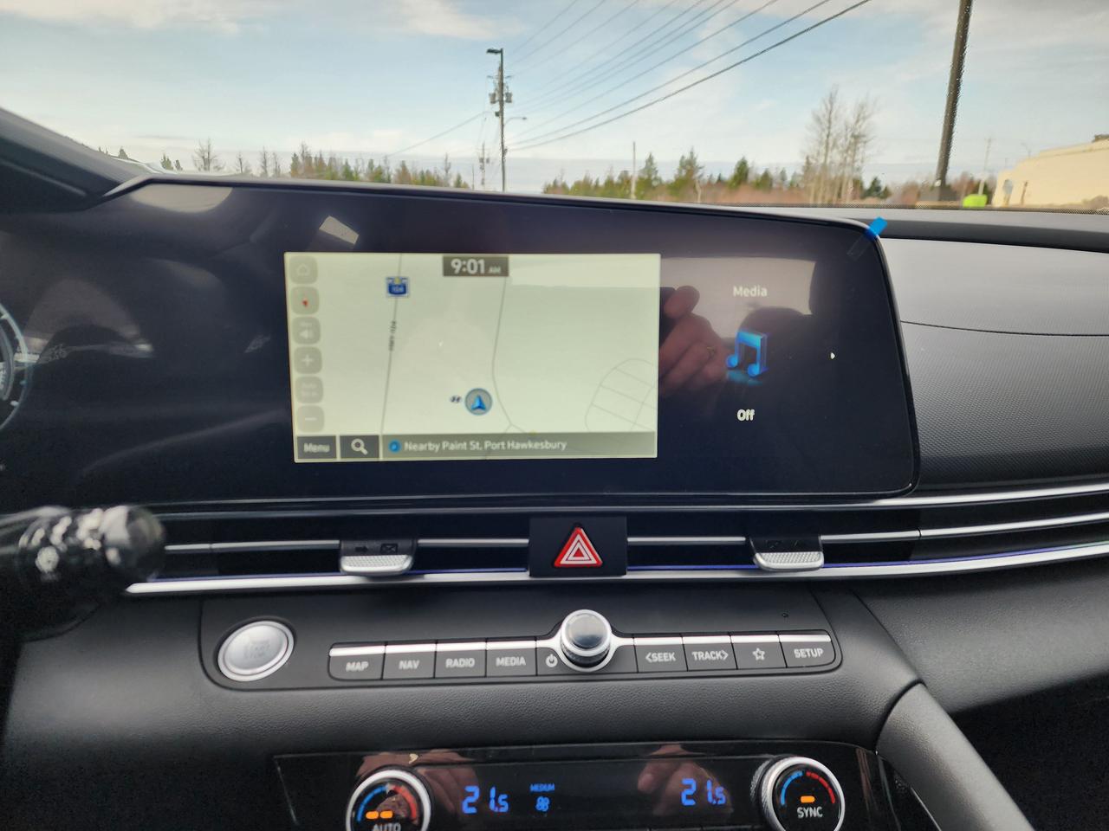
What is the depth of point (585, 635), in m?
0.309
